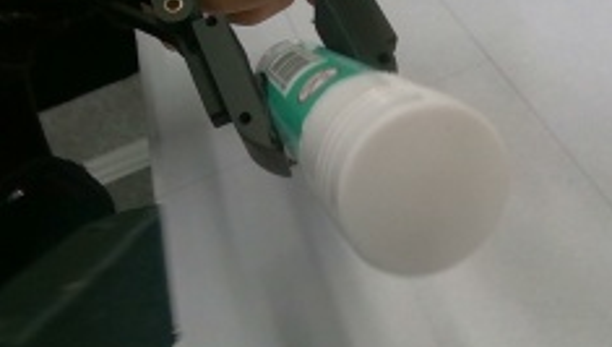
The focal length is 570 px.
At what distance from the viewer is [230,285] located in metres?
0.269

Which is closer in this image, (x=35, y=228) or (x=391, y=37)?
(x=391, y=37)

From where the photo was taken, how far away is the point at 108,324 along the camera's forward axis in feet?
0.246

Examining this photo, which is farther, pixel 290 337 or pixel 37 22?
pixel 37 22

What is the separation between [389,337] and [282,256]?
0.068m

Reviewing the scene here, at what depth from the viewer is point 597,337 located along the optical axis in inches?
7.75

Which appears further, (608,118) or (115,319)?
(608,118)

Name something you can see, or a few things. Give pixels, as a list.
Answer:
- white cap (420,189)

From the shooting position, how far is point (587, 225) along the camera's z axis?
227 mm

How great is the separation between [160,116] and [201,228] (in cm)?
10.1

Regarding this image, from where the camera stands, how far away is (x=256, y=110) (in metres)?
0.141

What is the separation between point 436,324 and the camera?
0.731 feet

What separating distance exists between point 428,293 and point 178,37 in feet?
0.468

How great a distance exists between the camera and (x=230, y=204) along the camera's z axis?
0.301 metres

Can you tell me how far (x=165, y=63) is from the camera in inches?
15.82

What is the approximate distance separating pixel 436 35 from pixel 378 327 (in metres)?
0.188

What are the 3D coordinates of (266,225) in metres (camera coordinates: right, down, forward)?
(-0.018, 0.026, 0.285)

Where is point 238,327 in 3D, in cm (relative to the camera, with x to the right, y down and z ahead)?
(-2.9, 6.8, 25.4)
